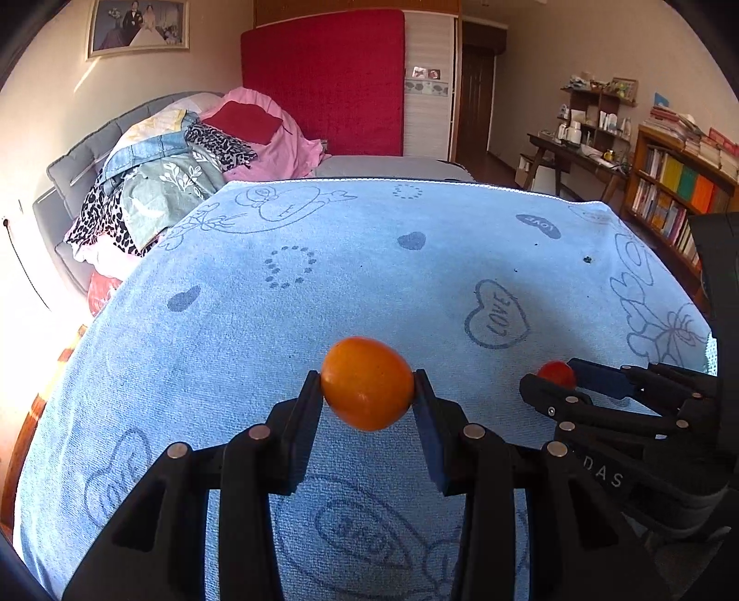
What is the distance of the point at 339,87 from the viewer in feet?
7.378

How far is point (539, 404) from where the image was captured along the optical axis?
0.131m

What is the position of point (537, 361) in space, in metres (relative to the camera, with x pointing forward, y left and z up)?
(0.180, -0.126, -0.042)

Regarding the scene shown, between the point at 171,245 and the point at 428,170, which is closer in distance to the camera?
the point at 171,245

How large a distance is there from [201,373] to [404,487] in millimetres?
147

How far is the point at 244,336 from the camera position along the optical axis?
193 millimetres

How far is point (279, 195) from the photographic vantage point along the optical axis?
1.281 ft

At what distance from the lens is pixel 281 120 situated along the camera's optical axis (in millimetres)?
1543

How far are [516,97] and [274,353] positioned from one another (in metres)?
4.755

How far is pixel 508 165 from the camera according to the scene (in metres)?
3.631

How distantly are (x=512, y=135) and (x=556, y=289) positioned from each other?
175.25 inches

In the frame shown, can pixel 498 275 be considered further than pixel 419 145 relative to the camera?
No

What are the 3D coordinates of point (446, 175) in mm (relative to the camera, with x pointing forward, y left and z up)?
(1650, -514, 832)

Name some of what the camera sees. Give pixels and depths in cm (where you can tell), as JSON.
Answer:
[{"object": "orange fruit", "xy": [367, 389], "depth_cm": 10.4}, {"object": "tomato", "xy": [557, 372], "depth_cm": 14.7}, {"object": "bookshelf", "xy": [670, 194]}, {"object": "blue towel", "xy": [324, 287], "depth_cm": 23.5}]

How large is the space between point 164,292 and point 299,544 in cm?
24.4

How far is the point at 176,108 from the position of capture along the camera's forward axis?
114.1cm

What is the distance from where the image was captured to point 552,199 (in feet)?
1.462

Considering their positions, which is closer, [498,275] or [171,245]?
[498,275]
